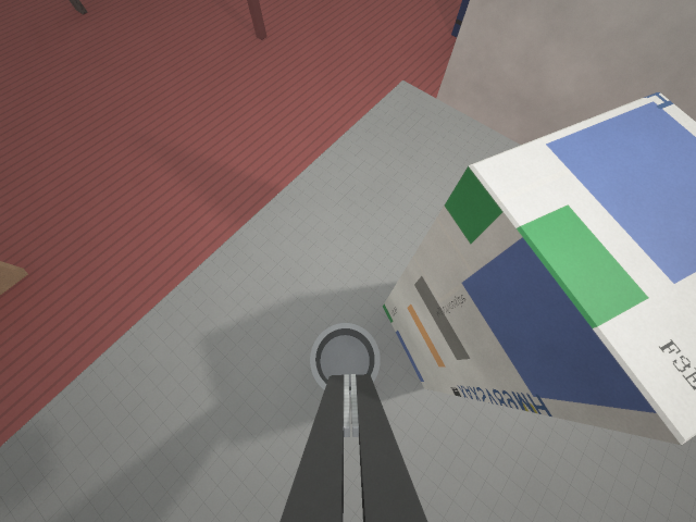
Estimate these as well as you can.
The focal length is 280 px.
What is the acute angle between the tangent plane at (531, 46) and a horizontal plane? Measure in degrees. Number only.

90

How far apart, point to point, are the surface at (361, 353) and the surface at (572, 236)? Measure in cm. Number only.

19.7

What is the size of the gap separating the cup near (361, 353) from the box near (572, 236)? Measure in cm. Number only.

2.6

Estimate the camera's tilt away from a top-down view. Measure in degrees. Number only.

22

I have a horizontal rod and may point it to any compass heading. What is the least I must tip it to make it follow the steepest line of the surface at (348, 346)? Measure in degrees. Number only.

0

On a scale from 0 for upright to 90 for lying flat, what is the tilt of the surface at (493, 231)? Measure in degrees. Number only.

0

